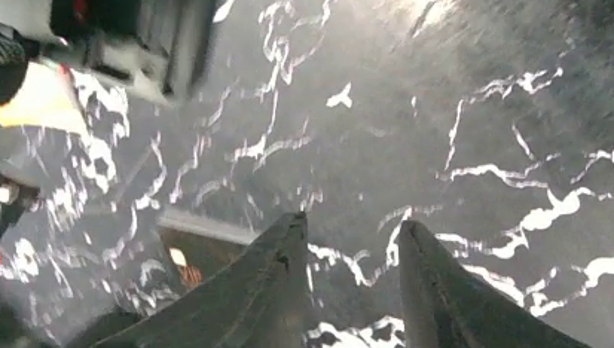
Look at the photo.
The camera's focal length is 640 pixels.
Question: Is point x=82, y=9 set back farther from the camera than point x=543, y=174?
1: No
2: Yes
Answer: 1

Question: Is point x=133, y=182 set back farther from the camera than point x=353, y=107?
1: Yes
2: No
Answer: 1

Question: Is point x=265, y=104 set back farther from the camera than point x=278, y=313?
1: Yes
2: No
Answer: 1

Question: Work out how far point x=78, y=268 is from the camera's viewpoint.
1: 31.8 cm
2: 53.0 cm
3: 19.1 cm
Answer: 2

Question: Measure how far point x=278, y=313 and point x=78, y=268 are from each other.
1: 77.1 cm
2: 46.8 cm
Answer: 2

